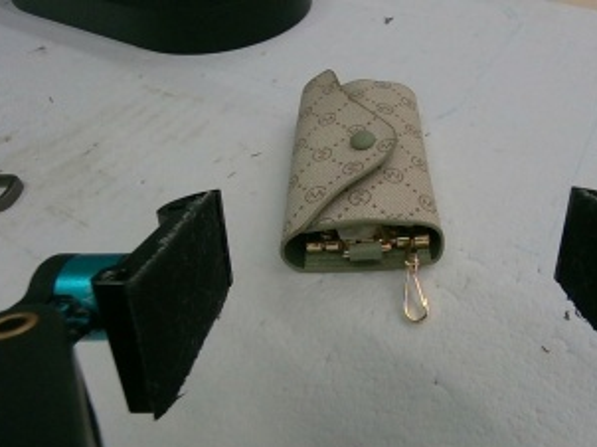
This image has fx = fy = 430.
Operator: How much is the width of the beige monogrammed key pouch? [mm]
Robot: 56
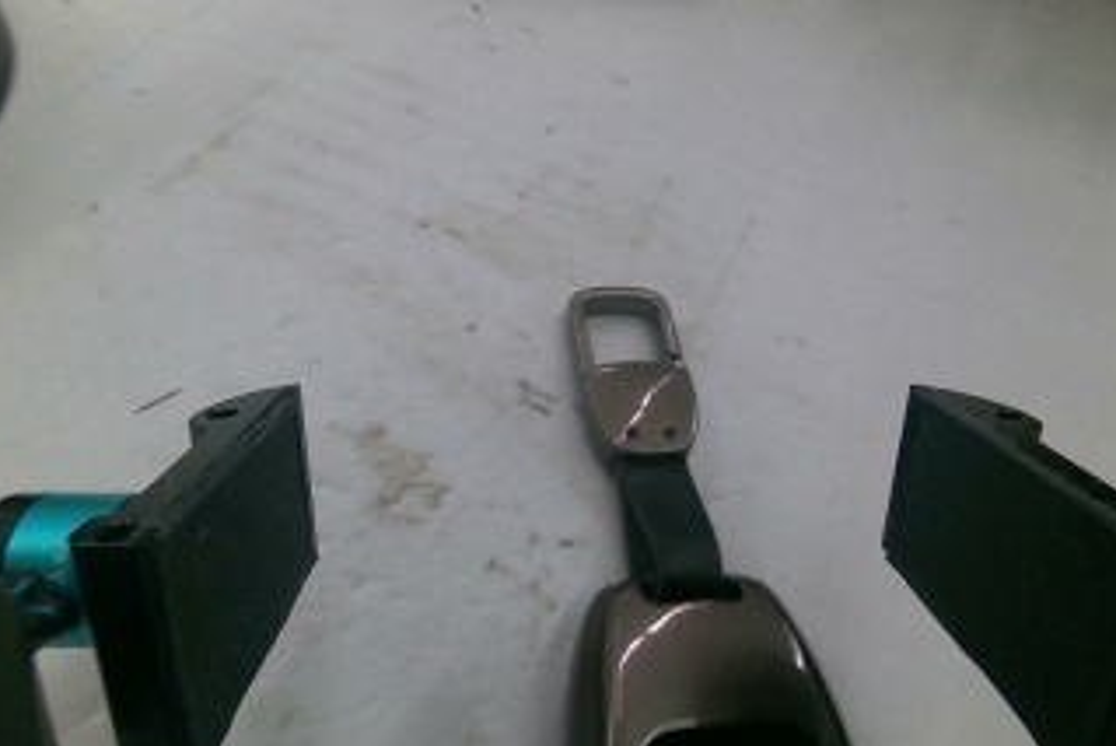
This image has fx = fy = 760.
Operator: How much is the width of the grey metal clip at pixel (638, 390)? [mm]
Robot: 20
